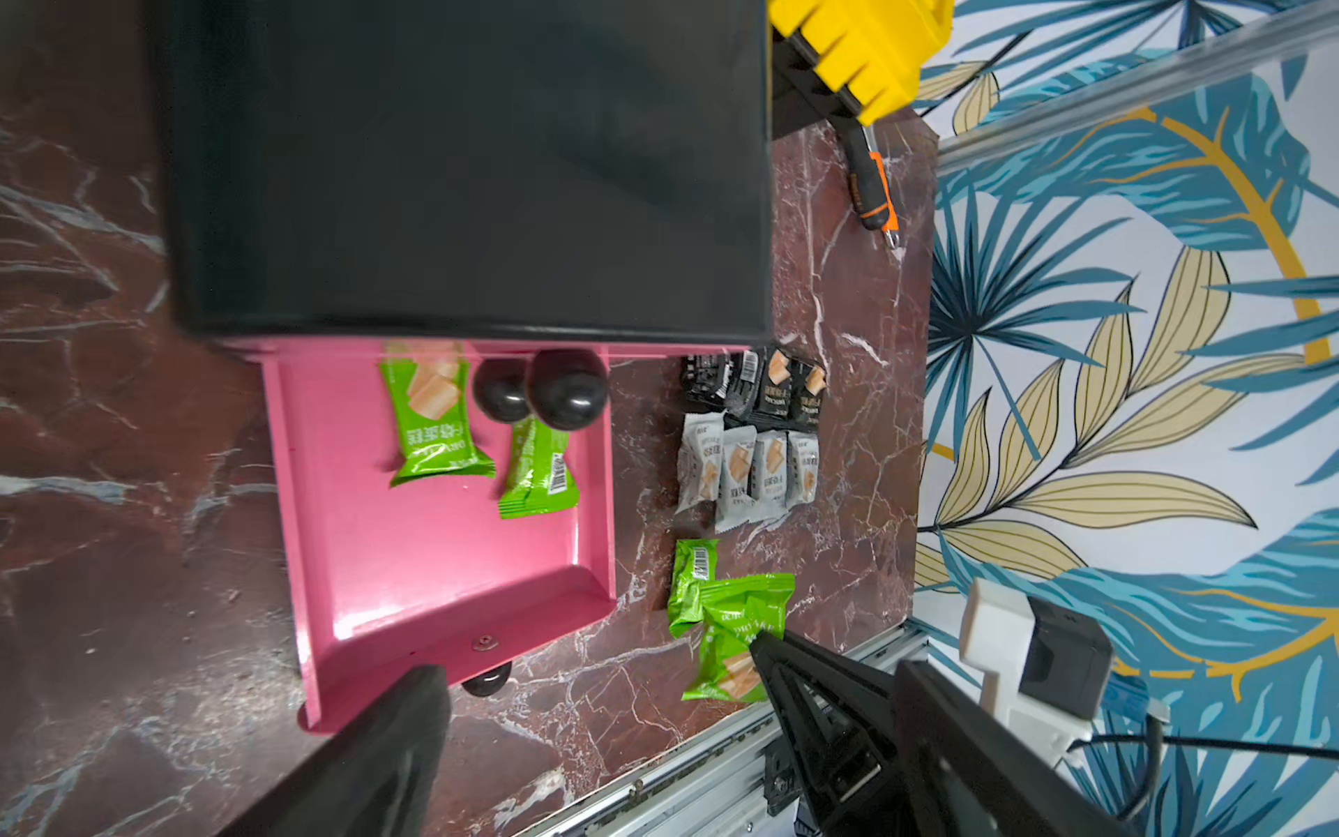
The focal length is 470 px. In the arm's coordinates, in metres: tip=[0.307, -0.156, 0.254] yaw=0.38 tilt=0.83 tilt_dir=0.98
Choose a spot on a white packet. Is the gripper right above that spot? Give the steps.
White packet: pixel (704, 425)
Where the gripper would land: (396, 503)
Error right in the picture: about 0.224 m
Error up in the picture: about 0.033 m
Picture right, in the arm's axes = (cos(yaw), sin(yaw)) = (cos(0.38), sin(0.38)) = (0.929, 0.371)
Picture up, in the arm's axes = (-sin(yaw), cos(yaw)) = (-0.371, 0.929)
Move = error right * picture right + error up * picture up = 0.224 * (0.929, 0.371) + 0.033 * (-0.371, 0.929) = (0.196, 0.114) m
Target = tip + move = (0.307, -0.156) + (0.196, 0.114) = (0.503, -0.042) m
Length of the move = sqrt(0.196^2 + 0.114^2) = 0.227 m
Lined up (within 0.02 m)? 0.227 >= 0.02, so no
